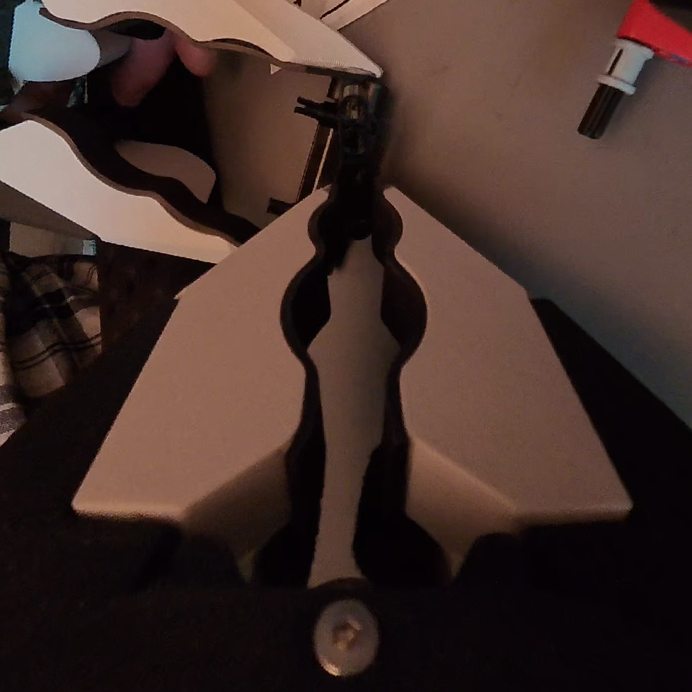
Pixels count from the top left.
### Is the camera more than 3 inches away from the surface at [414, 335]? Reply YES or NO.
YES

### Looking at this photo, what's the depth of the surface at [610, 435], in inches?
~2.9 inches

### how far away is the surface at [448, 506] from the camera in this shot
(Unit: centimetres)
~7.4 centimetres

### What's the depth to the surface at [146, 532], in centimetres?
~6.6 centimetres

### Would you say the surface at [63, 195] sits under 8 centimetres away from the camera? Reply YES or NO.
NO

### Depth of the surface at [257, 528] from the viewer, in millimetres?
~77 millimetres

